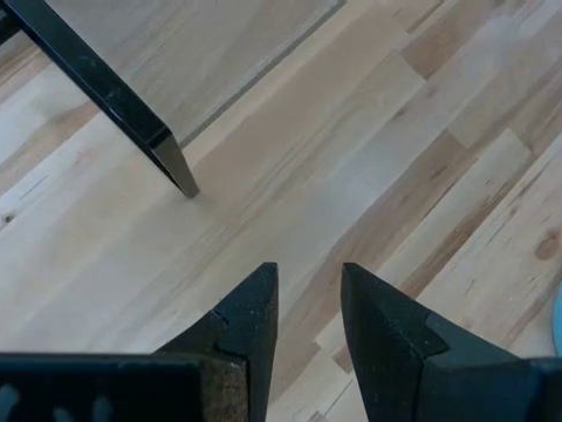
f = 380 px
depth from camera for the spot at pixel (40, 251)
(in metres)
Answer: 0.305 m
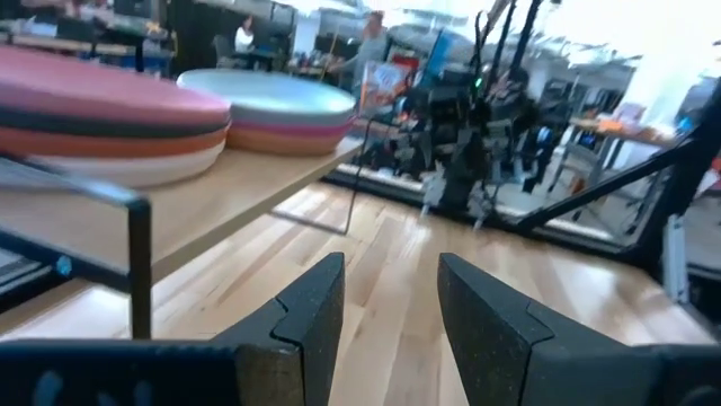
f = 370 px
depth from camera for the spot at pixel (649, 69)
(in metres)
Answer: 3.877 m
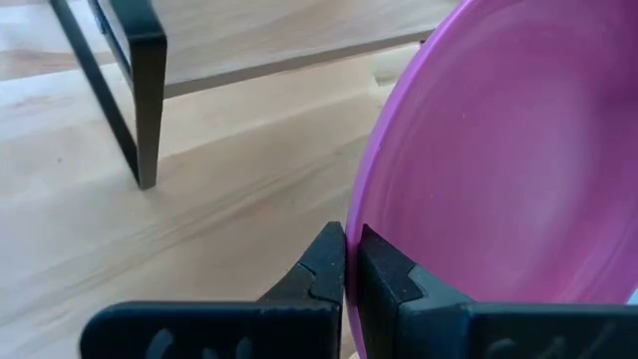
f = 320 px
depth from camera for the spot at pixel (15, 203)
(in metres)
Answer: 0.210 m
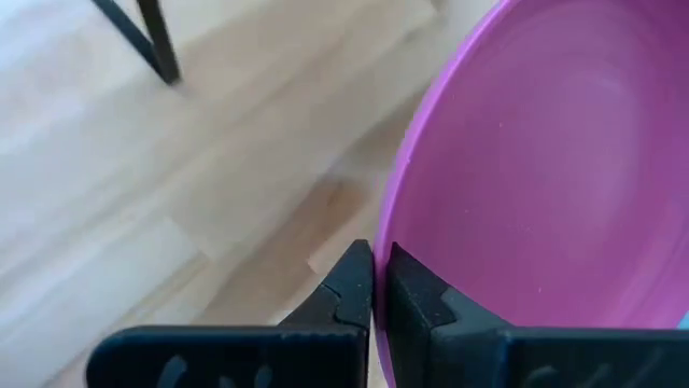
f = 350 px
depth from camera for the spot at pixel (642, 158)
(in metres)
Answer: 0.149 m
